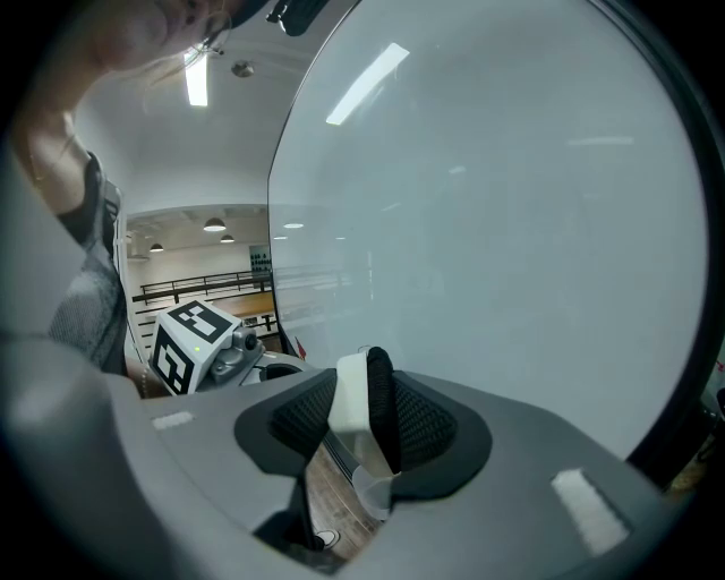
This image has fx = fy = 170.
Operator: nearer the camera? pixel (237, 181) or pixel (289, 279)
Robot: Pixel (289, 279), it seems.
Operator: From the camera's point of view, which is nearer: pixel (252, 304) or pixel (504, 361)?
Robot: That's pixel (504, 361).
Operator: Does pixel (365, 169) fall at a range of less than 0.3 metres from the camera? Write 1 for yes and 0 for no.
Robot: 1
Operator: Find the depth of pixel (304, 341). (Unit: metres)
Robot: Depth: 0.492 metres.
Operator: What's the z-distance of pixel (317, 303) from the camera (metres)?
Robot: Depth: 0.330 metres.
